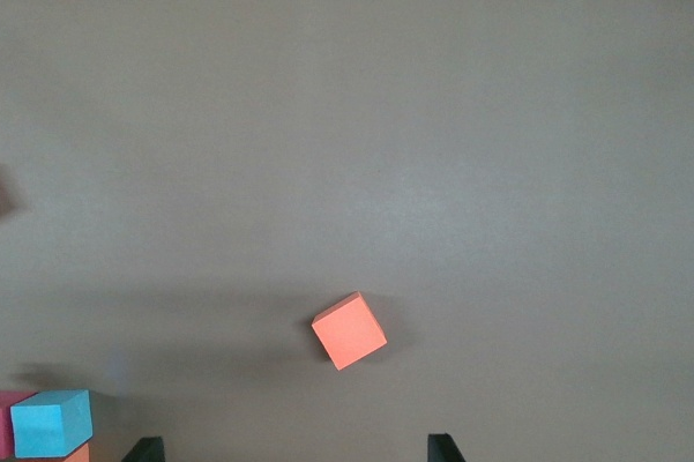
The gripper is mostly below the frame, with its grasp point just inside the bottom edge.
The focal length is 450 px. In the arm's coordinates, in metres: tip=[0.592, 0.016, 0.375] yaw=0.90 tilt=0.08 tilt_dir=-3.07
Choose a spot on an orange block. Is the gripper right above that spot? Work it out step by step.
Orange block: pixel (349, 332)
Spot straight below the gripper: (331, 318)
Error right in the image ≈ 0.019 m
Error up in the image ≈ -0.016 m
Image right, in the arm's axes = (cos(yaw), sin(yaw)) = (cos(0.90), sin(0.90)) = (0.622, 0.783)
Image up, in the arm's axes = (-sin(yaw), cos(yaw)) = (-0.783, 0.622)
Move = error right · image right + error up · image up = 0.019 · (0.622, 0.783) + (-0.016) · (-0.783, 0.622) = (0.024, 0.005) m
Goal = tip + move = (0.592, 0.016) + (0.024, 0.005) = (0.616, 0.021) m
Distance to move = √(0.024² + 0.005²) = 0.025 m
Lined up (within 0.02 m)? 0.025 ≥ 0.02, so no
